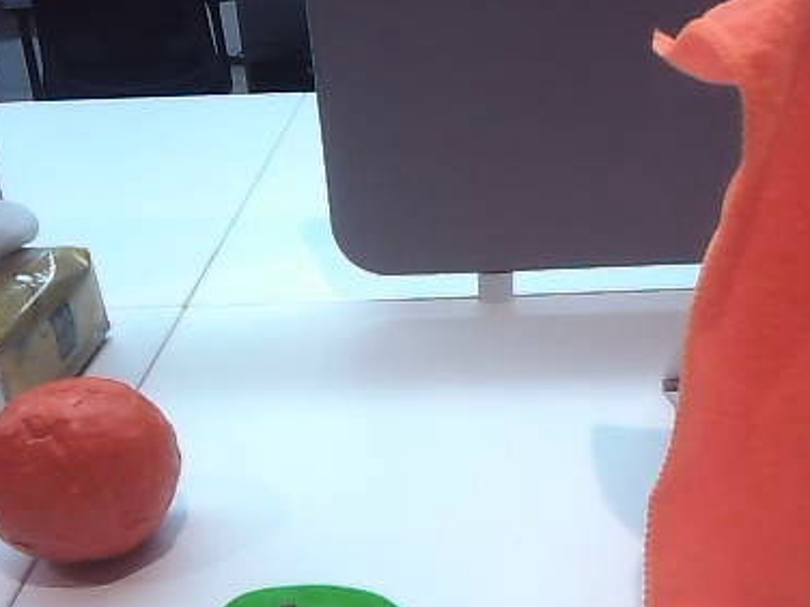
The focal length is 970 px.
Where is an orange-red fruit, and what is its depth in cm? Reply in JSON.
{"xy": [78, 463], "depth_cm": 35.4}
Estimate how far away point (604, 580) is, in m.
0.377
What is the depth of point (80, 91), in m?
2.636
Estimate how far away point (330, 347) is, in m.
0.571
